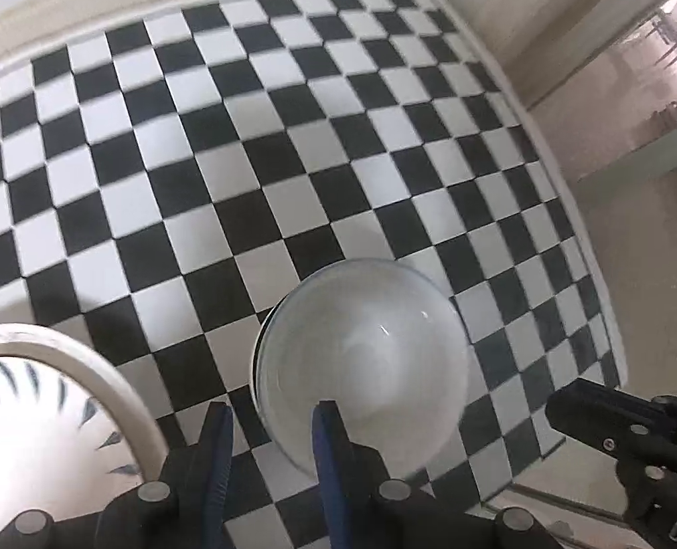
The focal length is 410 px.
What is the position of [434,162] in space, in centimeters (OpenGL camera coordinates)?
(9.1, 10.2, -36.3)

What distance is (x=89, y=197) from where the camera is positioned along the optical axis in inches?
10.47

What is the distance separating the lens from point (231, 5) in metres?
0.34

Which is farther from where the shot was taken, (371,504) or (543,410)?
(543,410)

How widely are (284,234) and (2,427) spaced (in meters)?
0.26

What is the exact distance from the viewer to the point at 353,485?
0.265 feet

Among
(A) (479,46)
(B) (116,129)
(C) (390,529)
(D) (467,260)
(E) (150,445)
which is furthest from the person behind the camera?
(A) (479,46)

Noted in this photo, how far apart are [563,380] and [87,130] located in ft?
1.61

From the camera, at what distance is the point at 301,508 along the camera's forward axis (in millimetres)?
265

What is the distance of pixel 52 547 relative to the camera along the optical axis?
49 millimetres

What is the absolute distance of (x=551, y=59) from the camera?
44.0cm

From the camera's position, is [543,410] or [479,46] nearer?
[543,410]

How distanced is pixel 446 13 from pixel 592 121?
239 millimetres

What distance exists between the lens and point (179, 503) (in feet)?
0.23

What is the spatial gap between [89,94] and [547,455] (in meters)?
0.54

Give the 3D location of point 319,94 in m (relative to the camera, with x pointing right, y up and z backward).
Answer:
(-0.012, 0.161, -0.343)

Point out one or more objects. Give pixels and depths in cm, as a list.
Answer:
- black-and-white checkered mat [199,172]: 29.6 cm

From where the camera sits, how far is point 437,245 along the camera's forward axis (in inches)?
13.54
